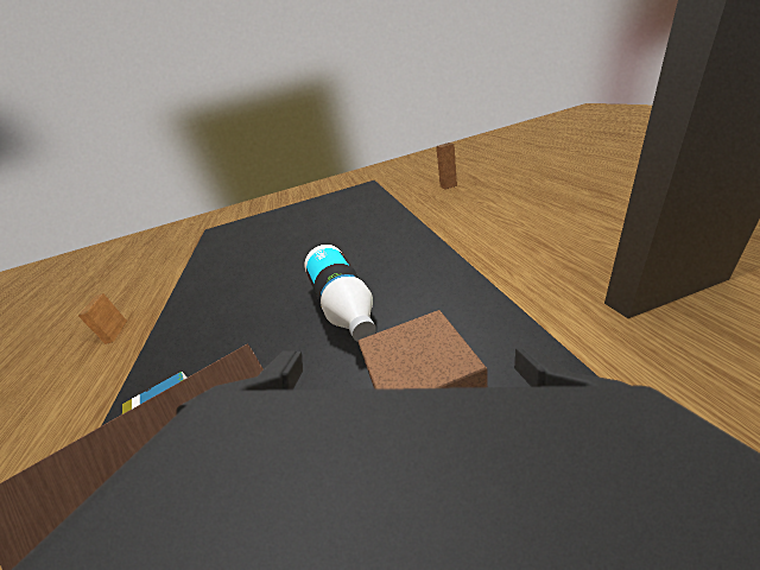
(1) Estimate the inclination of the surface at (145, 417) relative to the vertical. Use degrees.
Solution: 47°.
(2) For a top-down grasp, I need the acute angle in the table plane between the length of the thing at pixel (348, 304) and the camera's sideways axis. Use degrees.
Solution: 68°.
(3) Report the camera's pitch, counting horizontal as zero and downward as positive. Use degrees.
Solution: 34°.
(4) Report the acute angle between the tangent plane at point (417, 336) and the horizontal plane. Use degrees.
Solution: 0°.
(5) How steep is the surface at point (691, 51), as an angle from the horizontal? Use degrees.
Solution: 90°.
